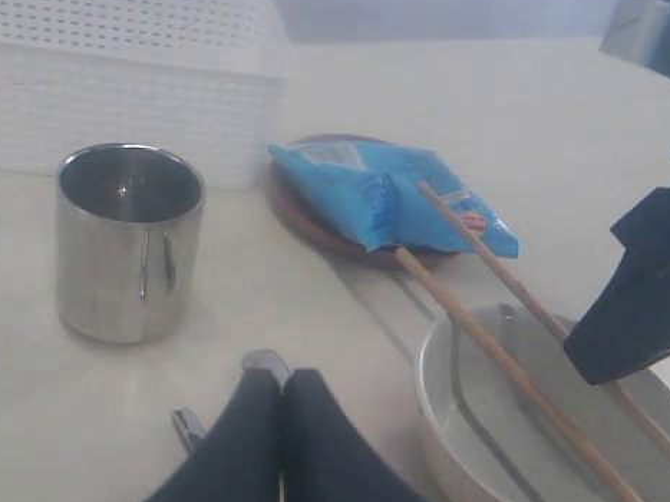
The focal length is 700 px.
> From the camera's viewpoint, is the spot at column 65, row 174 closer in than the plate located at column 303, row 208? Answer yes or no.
yes
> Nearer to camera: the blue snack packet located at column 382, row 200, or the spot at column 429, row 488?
The spot at column 429, row 488, by the look of it.
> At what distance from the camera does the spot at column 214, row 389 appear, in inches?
Approximately 13.6 inches.
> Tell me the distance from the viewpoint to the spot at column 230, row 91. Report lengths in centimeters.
Depth: 43.9 centimeters.
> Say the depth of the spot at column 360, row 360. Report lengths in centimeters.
38.7 centimeters from the camera.
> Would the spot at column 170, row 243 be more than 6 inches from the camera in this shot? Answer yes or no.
yes
